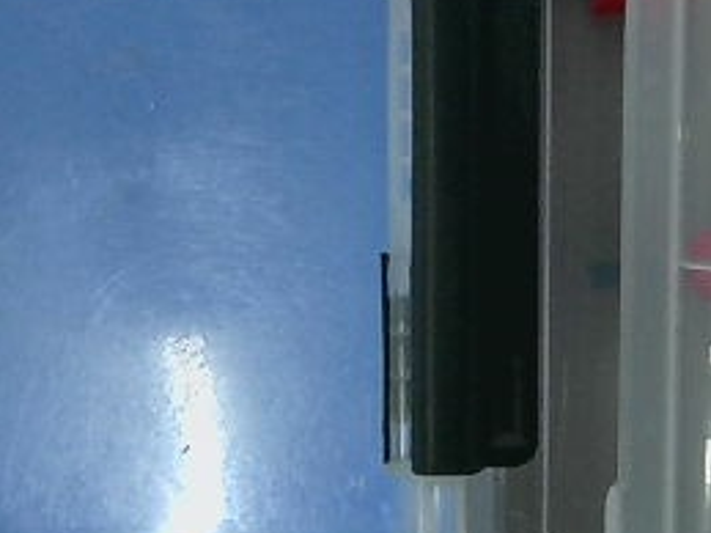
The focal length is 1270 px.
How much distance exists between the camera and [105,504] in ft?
1.64

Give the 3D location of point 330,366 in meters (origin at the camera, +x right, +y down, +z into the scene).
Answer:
(-0.009, 0.039, 0.492)

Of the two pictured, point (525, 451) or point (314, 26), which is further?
point (314, 26)

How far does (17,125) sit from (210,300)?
0.10 meters

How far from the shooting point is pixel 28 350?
19.74 inches

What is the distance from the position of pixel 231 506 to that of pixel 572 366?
0.14m

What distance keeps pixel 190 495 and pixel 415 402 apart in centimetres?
20.6

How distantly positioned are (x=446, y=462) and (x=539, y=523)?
185mm

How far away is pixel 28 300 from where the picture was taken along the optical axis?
1.644 feet

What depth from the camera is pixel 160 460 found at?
0.50 metres

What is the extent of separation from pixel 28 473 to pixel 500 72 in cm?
27.8

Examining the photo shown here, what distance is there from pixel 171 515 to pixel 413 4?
0.26 m

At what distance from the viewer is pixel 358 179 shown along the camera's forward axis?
0.49 m

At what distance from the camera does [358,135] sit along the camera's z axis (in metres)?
0.49

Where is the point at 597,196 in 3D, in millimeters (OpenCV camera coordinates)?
(92, -27, 478)

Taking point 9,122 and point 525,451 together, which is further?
point 9,122

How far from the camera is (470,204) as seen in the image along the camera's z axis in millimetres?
315

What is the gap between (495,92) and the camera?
31.6 centimetres

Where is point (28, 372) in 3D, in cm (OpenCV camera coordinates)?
(-12.4, 4.1, 50.2)

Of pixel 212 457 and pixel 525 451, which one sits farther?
pixel 212 457

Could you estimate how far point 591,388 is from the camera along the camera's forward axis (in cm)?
48.0
